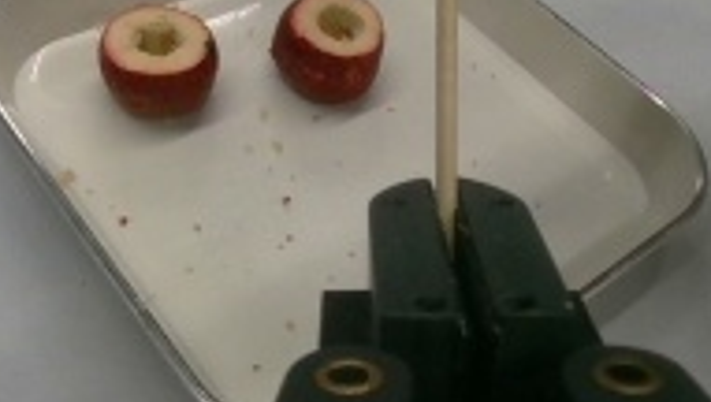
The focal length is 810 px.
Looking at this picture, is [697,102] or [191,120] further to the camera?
[697,102]

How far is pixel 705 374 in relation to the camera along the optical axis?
0.190 meters

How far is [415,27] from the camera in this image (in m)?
0.249

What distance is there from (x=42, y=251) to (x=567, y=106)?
14.9cm

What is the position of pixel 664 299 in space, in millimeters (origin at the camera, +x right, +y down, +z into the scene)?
(78, 25, 203)

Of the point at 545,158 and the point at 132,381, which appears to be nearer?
the point at 132,381

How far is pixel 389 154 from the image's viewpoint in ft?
0.698

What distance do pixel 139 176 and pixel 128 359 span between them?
0.154ft

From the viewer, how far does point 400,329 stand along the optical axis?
3.03 inches

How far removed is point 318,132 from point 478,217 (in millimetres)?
124

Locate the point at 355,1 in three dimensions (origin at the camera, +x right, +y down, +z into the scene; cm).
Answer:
(0.0, -5.4, 21.9)

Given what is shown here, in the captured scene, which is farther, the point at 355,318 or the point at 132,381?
the point at 132,381

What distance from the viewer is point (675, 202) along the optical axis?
0.208m

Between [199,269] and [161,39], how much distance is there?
0.206ft

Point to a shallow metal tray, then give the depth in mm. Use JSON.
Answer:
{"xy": [612, 106], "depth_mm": 230}

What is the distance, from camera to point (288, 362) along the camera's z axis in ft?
0.557

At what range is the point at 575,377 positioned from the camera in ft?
0.227

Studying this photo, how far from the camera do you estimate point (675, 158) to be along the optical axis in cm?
21.6
